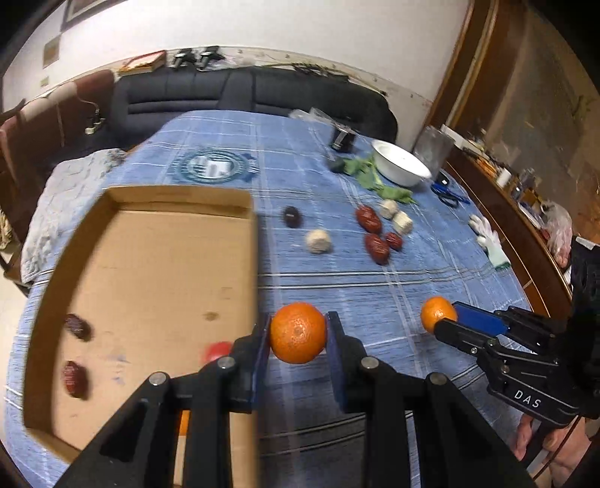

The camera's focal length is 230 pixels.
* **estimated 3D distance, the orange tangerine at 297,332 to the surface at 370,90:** 1495 mm.
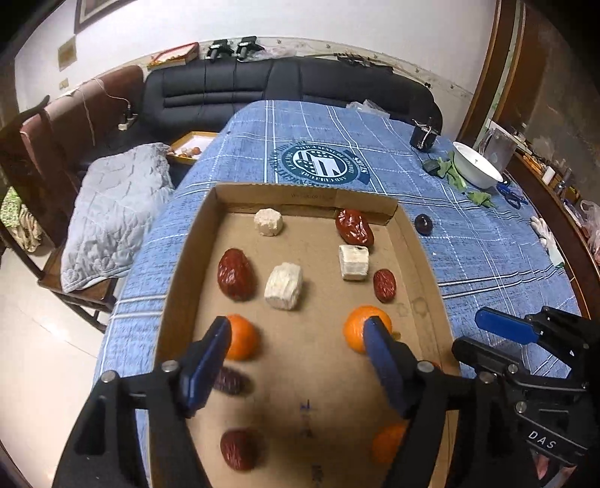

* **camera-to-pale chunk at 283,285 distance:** 161 mm.
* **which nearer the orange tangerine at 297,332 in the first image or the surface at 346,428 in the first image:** The orange tangerine at 297,332 in the first image.
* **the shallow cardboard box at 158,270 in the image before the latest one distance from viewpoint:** 199 mm.
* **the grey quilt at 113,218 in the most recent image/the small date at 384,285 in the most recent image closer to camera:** The small date.
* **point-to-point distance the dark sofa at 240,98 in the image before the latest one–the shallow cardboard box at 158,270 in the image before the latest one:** 1177 mm.
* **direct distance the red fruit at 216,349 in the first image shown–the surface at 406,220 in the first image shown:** 300 mm.
